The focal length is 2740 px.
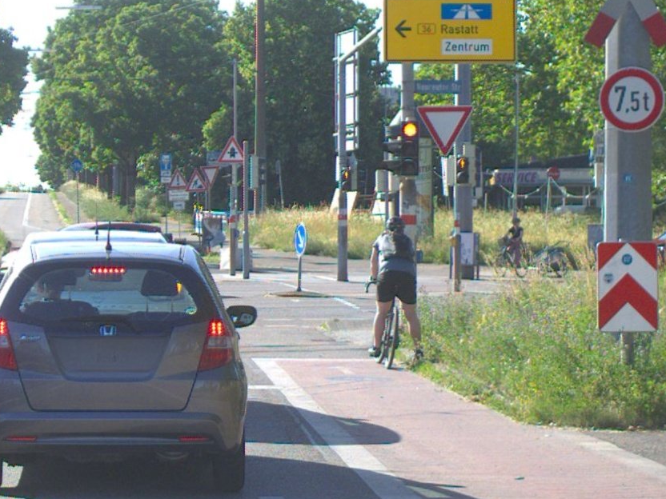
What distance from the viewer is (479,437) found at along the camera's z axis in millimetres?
21508

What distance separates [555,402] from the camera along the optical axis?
2341 cm

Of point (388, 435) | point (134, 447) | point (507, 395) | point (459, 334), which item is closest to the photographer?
point (134, 447)

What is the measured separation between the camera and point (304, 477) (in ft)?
58.6

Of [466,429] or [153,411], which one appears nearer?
[153,411]

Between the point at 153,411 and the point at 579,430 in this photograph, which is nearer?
the point at 153,411

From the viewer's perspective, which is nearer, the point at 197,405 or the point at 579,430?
the point at 197,405

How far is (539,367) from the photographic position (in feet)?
83.4

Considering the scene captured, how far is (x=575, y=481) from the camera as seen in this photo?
17.8 meters

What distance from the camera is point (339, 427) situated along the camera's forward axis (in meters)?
22.5

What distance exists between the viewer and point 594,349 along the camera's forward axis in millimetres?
23815

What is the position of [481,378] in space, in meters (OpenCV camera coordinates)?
(1.47, 1.27, 27.35)

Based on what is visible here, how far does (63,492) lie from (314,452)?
11.9 feet

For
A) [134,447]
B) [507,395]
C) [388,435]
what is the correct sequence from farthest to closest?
[507,395]
[388,435]
[134,447]

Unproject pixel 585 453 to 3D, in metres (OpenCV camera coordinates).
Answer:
(1.82, 1.47, 19.90)

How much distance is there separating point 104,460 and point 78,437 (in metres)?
0.44

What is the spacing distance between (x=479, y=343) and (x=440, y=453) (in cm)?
917

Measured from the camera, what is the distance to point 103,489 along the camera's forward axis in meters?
16.6

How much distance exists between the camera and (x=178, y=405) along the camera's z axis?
16066 millimetres

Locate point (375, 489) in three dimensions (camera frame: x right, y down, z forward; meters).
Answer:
(0.26, 1.48, 17.07)

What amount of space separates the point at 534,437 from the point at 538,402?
2.47 meters

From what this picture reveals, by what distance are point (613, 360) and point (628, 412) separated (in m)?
0.83

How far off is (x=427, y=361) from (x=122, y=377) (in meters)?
16.4
